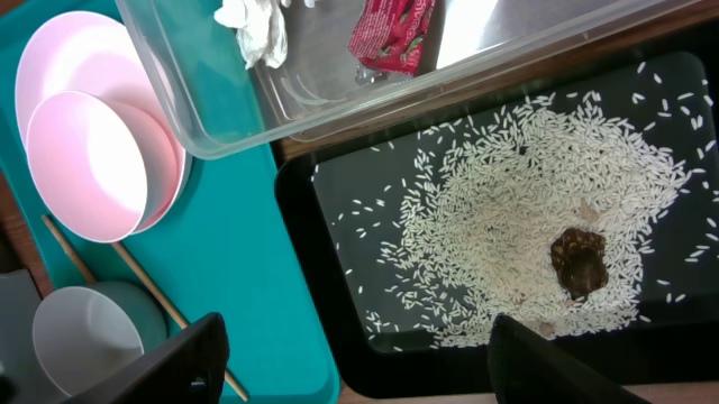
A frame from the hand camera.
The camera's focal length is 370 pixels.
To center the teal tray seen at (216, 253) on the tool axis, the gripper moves 12.8 centimeters to the left and 10.8 centimeters down.
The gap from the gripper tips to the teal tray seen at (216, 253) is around 26.6 centimeters.
